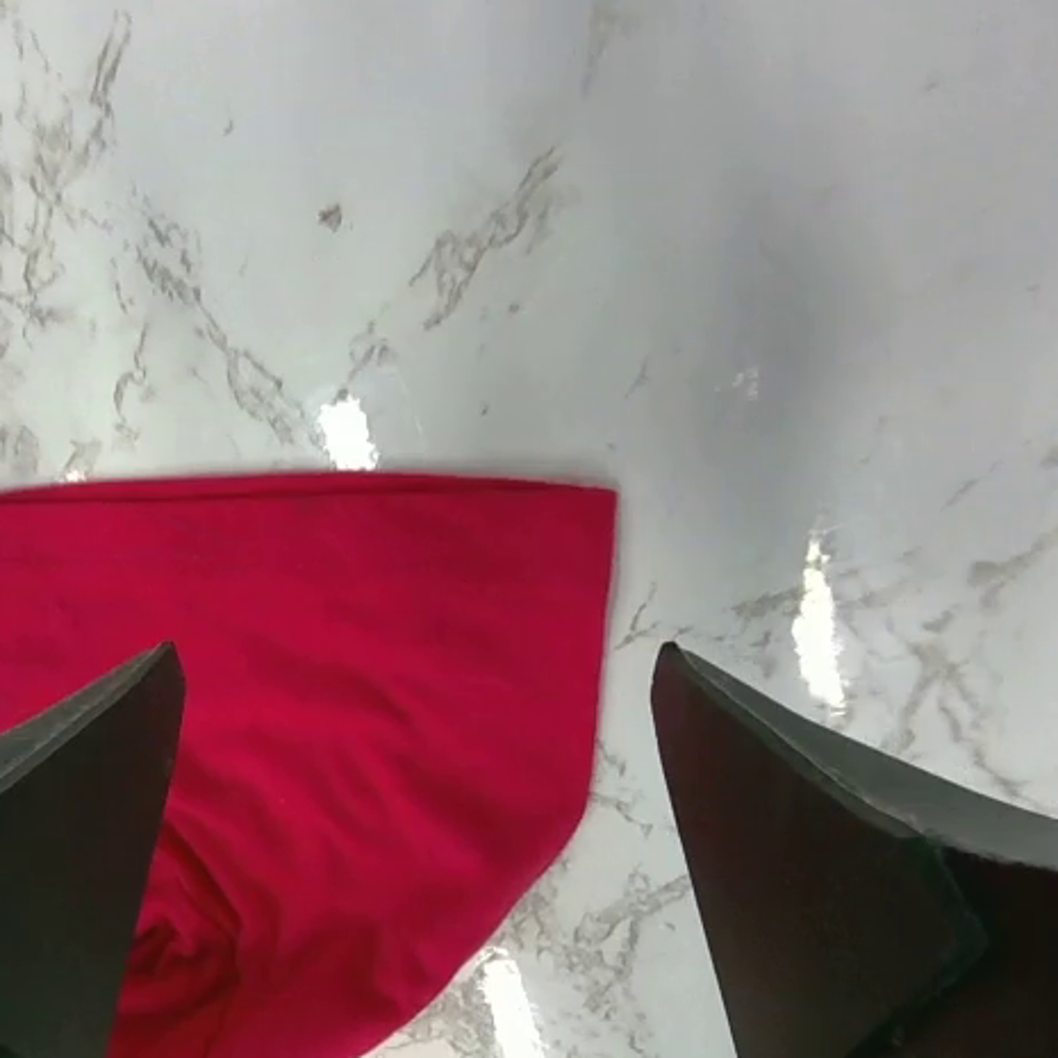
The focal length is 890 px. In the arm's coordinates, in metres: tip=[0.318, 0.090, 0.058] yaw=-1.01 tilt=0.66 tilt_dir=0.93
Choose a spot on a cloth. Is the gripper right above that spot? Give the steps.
Cloth: pixel (387, 635)
Where the gripper would land: (472, 594)
Gap right in the picture ≈ -0.019 m
Gap up in the picture ≈ -0.012 m
Picture right, in the arm's axes = (cos(yaw), sin(yaw)) = (cos(-1.01), sin(-1.01)) = (0.532, -0.847)
Picture up, in the arm's axes = (-sin(yaw), cos(yaw)) = (0.847, 0.532)
Move = gap right · picture right + gap up · picture up = -0.019 · (0.532, -0.847) + (-0.012) · (0.847, 0.532) = (-0.020, 0.010) m
Goal = tip + move = (0.318, 0.090) + (-0.020, 0.010) = (0.298, 0.100) m
Length of the move = √((-0.020)² + 0.010²) = 0.022 m
Lined up (within 0.02 m)? 0.022 ≥ 0.02, so no
